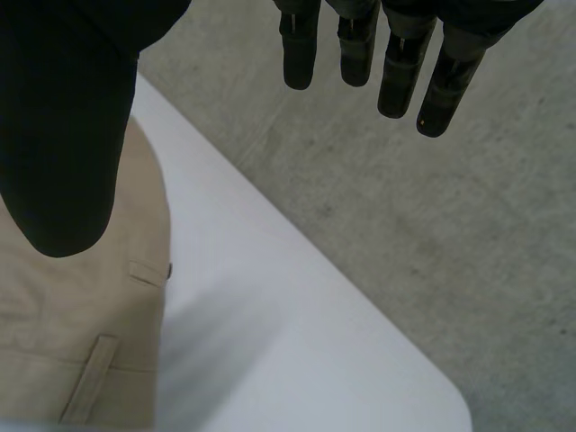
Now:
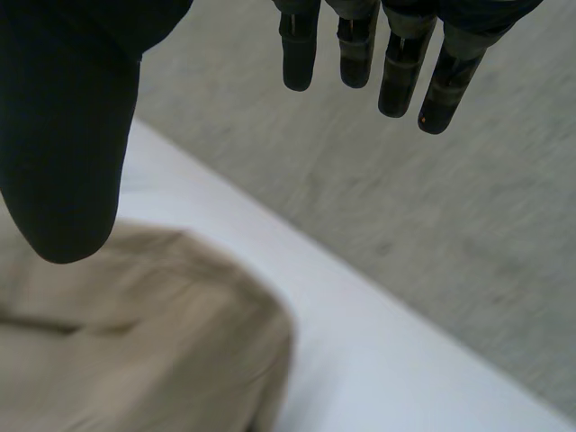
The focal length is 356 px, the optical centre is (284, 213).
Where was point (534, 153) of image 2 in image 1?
[472, 148]
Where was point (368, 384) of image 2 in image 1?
[281, 327]
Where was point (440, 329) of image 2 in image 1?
[361, 291]
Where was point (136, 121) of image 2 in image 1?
hidden
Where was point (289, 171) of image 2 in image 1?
[250, 122]
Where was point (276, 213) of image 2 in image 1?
[232, 161]
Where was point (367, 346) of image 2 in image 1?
[290, 295]
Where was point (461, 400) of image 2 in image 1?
[360, 351]
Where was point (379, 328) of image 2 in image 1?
[305, 281]
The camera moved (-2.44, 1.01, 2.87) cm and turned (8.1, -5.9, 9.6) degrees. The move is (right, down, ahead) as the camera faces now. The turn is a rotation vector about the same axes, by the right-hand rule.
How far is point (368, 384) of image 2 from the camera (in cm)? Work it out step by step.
Match in image 1: (281, 327)
Lens distortion: small
Corrected for the turn = (281, 327) rotated by (-8.1, 5.9, -9.6) degrees = (343, 382)
Parallax in x = 343 - 368 = -25 px
Pixels from centre = 343 - 284 = 59 px
Depth = (focal length · move right - pixels from centre · move ahead) / parallax = (356 · (-2.44) - 59 · 2.87) / (-25) = (-868.64 - 169.33) / (-25) = -1037.97 / (-25) = 41.5 cm
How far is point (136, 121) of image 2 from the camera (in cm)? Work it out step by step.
Match in image 1: hidden, so can't triangulate
Depth ≈ 89.7 cm
